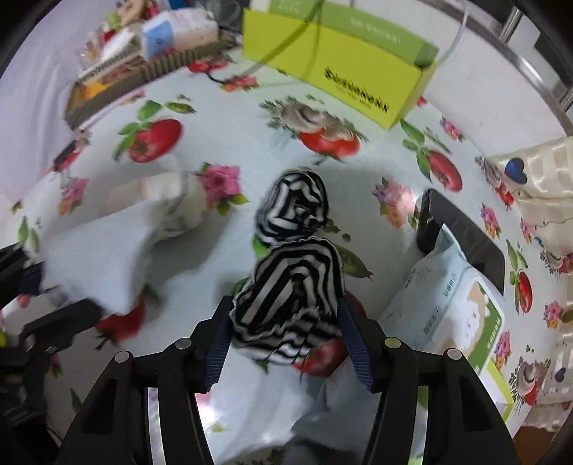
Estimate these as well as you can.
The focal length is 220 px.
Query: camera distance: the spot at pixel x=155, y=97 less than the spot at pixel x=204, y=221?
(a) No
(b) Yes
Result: a
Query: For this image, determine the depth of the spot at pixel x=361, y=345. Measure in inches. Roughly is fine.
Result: 3 inches
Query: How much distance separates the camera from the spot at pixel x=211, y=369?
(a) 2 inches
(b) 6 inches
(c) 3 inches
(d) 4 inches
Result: c
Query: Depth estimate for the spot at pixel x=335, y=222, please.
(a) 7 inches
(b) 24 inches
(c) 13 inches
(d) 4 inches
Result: a
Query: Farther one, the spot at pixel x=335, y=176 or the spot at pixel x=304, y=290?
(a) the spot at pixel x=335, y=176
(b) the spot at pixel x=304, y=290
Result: a
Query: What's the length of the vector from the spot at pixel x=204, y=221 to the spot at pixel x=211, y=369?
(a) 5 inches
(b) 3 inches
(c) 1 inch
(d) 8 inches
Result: a
